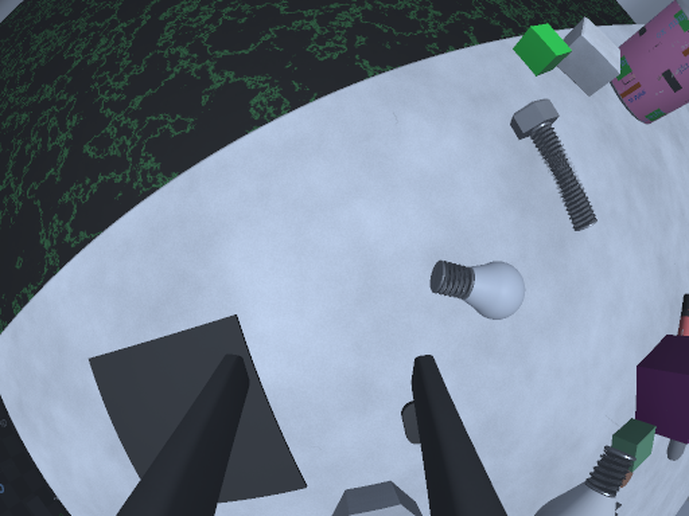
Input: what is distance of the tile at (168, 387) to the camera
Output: approximately 114 millimeters
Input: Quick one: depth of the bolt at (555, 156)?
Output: approximately 127 millimeters
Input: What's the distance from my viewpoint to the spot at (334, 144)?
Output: approximately 134 millimeters
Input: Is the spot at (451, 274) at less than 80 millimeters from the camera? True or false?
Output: false
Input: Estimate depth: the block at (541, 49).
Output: approximately 134 millimeters
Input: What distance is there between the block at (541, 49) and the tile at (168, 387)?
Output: approximately 280 millimeters
